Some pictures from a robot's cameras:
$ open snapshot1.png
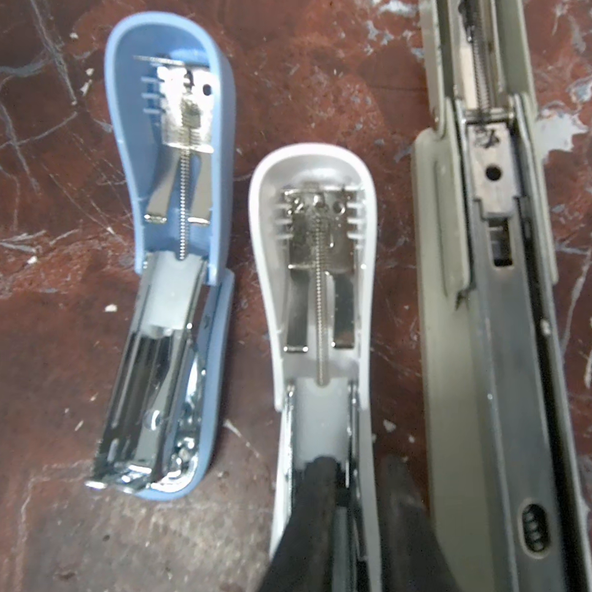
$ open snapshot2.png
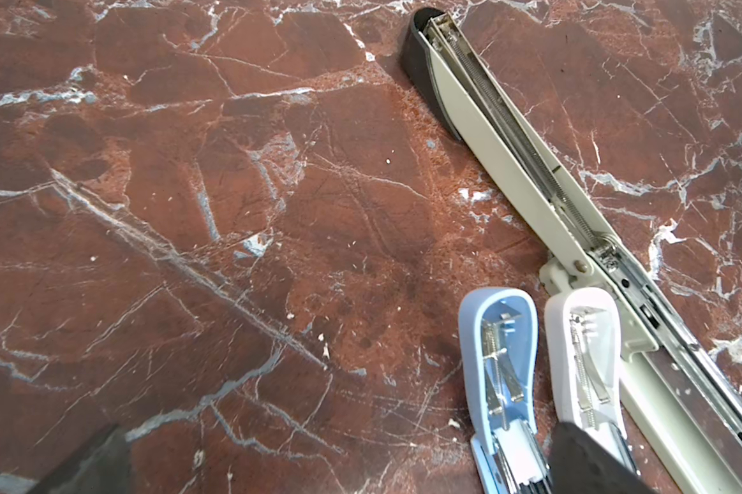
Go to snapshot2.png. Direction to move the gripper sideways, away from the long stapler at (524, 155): left.
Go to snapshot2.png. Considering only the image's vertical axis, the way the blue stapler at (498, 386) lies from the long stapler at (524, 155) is down.
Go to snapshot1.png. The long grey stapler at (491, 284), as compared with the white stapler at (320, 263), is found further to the right in the image.
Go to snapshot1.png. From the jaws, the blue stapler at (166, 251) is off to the left as seen in the photo.
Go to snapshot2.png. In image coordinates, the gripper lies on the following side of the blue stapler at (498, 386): left.
